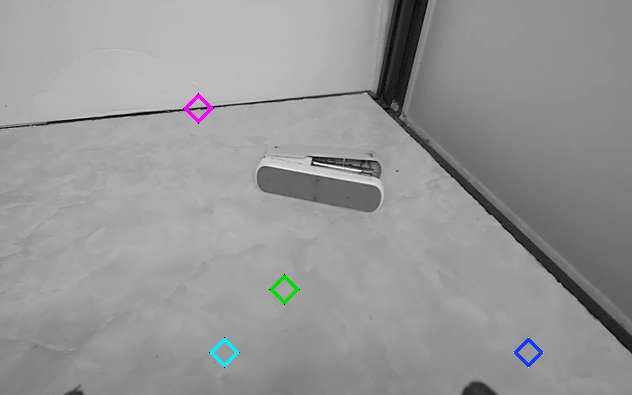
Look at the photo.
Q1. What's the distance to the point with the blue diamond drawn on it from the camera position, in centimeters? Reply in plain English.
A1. Roughly 24.4 centimeters.

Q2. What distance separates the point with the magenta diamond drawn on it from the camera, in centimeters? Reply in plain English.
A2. Maybe 48.3 centimeters.

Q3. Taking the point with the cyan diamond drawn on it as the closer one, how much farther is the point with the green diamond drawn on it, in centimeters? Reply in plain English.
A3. I'd say 3.9 centimeters.

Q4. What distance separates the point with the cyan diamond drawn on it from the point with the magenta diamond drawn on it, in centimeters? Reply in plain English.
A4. I'd say 34.2 centimeters.

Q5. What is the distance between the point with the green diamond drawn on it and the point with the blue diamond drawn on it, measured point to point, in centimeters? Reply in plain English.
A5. Best guess: 15.2 centimeters.

